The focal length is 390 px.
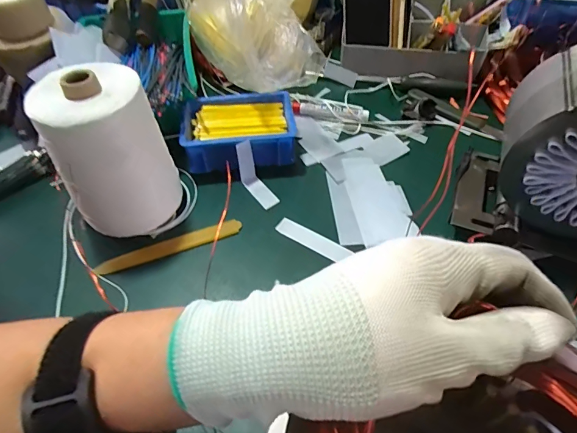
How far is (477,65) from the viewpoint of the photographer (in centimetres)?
60.3

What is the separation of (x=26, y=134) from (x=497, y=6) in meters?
0.696

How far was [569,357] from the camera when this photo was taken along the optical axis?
17.0 centimetres

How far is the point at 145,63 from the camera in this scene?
0.555m

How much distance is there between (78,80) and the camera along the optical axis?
14.05 inches

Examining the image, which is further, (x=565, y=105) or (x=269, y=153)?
(x=269, y=153)

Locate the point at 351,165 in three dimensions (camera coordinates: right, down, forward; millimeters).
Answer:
(85, -69, 530)

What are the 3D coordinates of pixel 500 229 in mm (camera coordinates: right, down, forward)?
(221, 13, 411)

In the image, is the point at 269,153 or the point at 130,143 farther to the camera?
the point at 269,153

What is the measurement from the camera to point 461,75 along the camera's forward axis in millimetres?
620

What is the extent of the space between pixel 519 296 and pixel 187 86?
1.499 feet

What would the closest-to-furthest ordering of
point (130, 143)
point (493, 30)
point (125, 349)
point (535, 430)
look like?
point (125, 349), point (535, 430), point (130, 143), point (493, 30)

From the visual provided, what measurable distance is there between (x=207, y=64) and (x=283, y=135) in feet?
0.806

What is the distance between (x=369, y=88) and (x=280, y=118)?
0.627 feet

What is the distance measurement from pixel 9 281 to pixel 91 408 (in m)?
0.435

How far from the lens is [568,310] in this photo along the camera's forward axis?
0.183 meters

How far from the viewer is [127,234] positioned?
450 mm

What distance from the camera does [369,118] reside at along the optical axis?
58.2 cm

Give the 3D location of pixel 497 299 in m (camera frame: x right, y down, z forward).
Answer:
(0.095, 0.038, 0.179)

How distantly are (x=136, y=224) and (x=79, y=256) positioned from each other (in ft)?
0.280

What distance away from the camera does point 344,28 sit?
0.625m

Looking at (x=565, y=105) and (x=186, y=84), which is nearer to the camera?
(x=565, y=105)

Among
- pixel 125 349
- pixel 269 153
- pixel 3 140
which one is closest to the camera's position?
pixel 125 349
